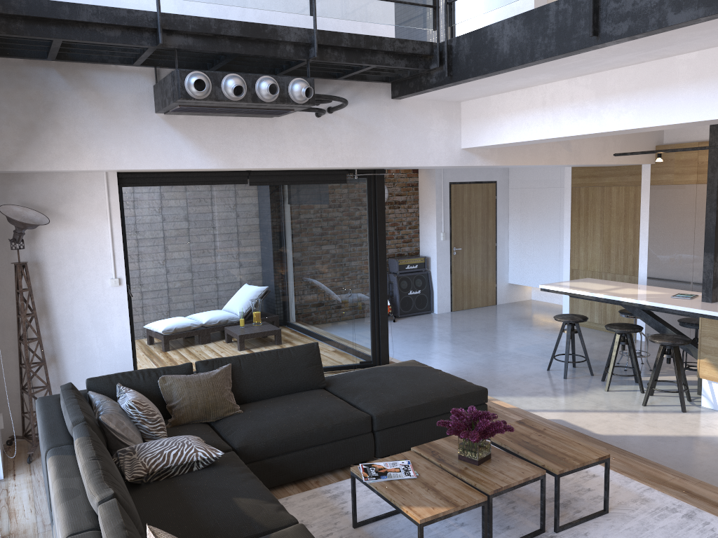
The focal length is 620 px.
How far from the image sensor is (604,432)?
16.8 feet

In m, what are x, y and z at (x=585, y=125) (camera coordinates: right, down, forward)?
(1.76, -1.19, 4.84)

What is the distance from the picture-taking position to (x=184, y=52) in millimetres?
4406

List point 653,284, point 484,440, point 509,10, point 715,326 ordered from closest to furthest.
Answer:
point 484,440 < point 715,326 < point 509,10 < point 653,284

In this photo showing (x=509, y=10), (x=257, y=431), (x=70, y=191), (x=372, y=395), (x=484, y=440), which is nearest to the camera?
(x=484, y=440)

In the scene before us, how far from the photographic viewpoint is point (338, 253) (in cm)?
634

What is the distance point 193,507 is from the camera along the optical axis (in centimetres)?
295

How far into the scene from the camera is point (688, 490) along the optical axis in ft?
12.2

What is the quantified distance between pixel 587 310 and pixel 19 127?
24.0ft

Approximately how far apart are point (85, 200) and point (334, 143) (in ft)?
6.84

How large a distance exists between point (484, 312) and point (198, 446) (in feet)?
24.4

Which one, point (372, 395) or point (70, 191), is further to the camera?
point (70, 191)

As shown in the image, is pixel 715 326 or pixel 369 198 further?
pixel 369 198

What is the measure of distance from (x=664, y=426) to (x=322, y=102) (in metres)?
3.90

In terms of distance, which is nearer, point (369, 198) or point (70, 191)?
point (70, 191)

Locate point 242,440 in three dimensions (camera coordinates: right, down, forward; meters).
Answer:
(-0.71, 0.99, 3.80)

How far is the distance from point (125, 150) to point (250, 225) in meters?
1.70

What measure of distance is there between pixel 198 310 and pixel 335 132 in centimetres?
221

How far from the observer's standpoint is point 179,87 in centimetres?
405

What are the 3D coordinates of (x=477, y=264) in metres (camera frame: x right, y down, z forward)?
(1.99, -0.24, 10.46)

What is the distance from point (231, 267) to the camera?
6.12 meters

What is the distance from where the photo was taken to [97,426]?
11.2 feet

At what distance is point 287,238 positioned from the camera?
244 inches
